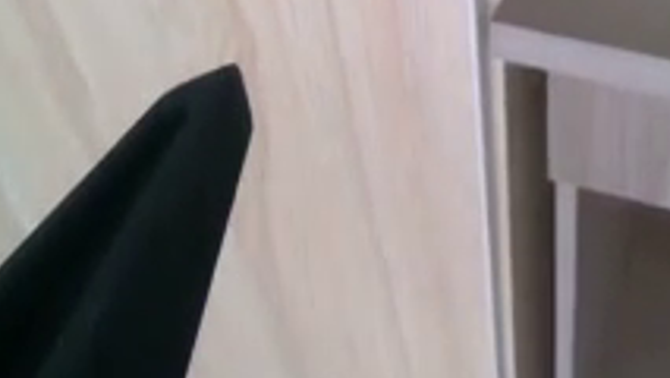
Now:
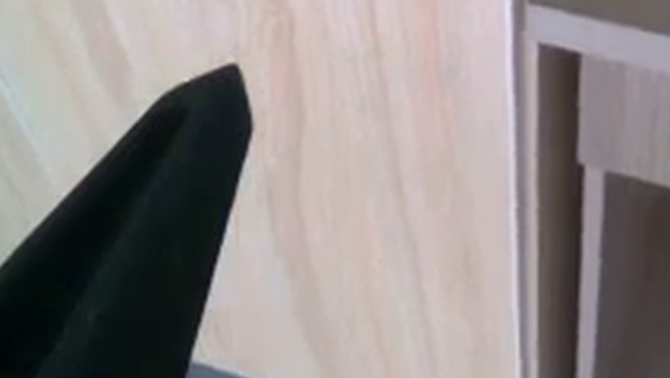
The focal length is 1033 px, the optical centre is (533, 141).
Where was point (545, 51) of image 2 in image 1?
[511, 70]
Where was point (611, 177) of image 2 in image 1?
[583, 193]
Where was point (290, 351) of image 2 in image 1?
[265, 372]
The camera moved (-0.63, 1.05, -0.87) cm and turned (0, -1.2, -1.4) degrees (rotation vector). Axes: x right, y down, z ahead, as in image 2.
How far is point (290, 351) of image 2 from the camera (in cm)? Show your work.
In image 1: (265, 372)
Lens distortion: small
With the camera's turn undone = (265, 372) rotated by (0, 1.2, 1.4) degrees = (282, 364)
Disparity in y = 364 - 351 = 13 px
Pixels from centre = 364 - 141 = 223 px
Depth = (focal length * move down - pixels from centre * move ahead) / disparity = (1033 * 1.05 - 223 * (-0.87)) / 13 = (1084.65 - (-194.01)) / 13 = 1278.66 / 13 = 98.4 cm
